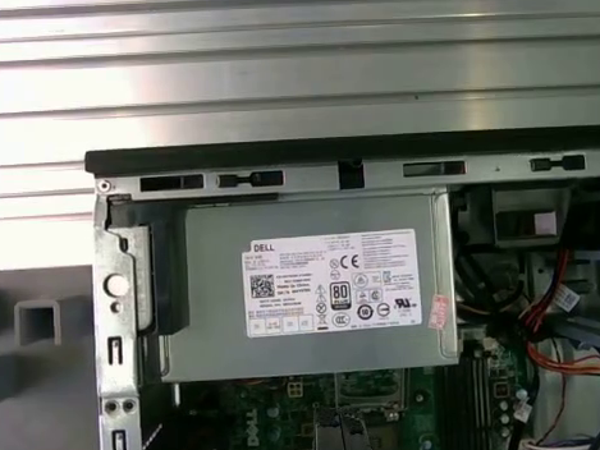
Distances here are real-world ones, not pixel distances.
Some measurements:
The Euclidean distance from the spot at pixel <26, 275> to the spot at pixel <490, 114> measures 0.369 metres.
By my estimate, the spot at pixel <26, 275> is 0.375 metres from the camera.
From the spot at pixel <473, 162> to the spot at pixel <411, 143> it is 0.029 metres.
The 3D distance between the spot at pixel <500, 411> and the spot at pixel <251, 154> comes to 0.267 metres.
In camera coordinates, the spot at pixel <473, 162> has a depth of 0.215 metres.
